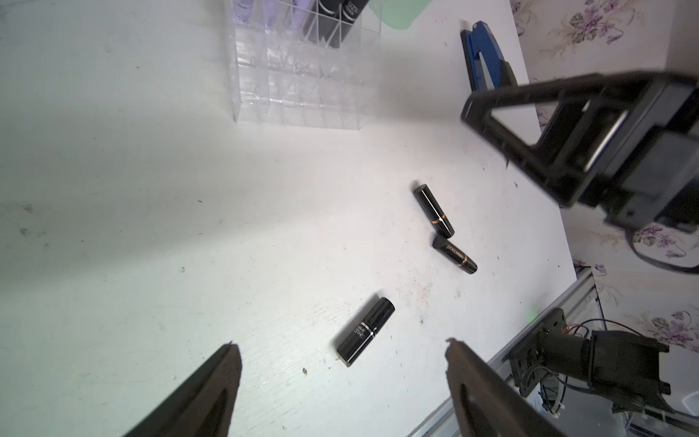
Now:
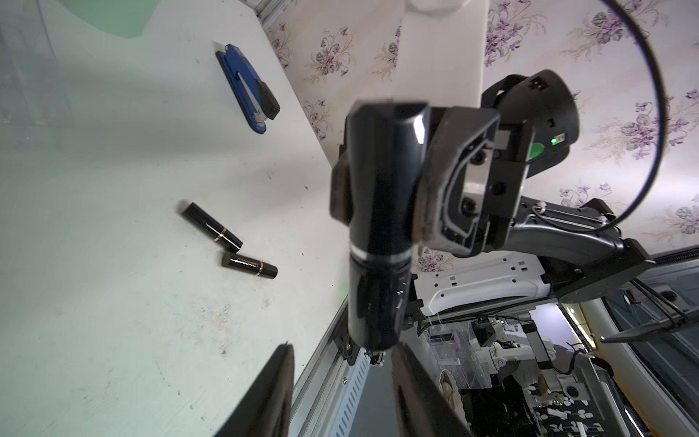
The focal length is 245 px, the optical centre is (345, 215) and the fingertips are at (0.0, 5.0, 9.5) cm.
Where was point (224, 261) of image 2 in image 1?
[436, 243]
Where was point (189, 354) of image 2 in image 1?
[401, 310]
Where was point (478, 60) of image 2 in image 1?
out of view
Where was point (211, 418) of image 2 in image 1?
[406, 368]
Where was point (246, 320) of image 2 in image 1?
[441, 302]
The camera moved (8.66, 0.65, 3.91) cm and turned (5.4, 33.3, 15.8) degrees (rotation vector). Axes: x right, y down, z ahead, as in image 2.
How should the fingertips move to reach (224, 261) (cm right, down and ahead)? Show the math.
Same point in image 1: (436, 243)
Lens distortion: small
Corrected for the turn = (436, 243) rotated by (-5.4, -33.3, -15.8) degrees = (298, 260)
Disparity in x = 298 - 224 = 74 px
Pixels from centre = 298 - 345 = -47 px
Depth = (focal length × move right - pixels from centre × move ahead) / disparity = (245 × 8.66 - (-47) × 3.91) / 74 = (2121.7 - (-183.77)) / 74 = 2305.47 / 74 = 31.2 cm
Right of the camera ≈ -15.3 cm
Down from the camera ≈ 5.4 cm
Offset = (right, down, depth) - fingertips = (-15.3, 5.4, 31.2) - (0.0, 5.0, 9.5) = (-15.3, 0.4, 21.7) cm
Between the fingers? no
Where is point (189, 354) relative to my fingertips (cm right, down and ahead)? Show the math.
Same point in image 1: (401, 310)
Lens distortion: small
Corrected for the turn = (401, 310) rotated by (-5.4, -33.3, -15.8) degrees = (285, 339)
Disparity in x = 285 - 189 = 96 px
Pixels from centre = 285 - 345 = -60 px
Depth = (focal length × move right - pixels from centre × move ahead) / disparity = (245 × 8.66 - (-60) × 3.91) / 96 = (2121.7 - (-234.6)) / 96 = 2356.3 / 96 = 24.5 cm
Right of the camera ≈ -15.5 cm
Down from the camera ≈ 13.0 cm
Offset = (right, down, depth) - fingertips = (-15.5, 13.0, 24.5) - (0.0, 5.0, 9.5) = (-15.5, 8.0, 15.0) cm
Between the fingers? no
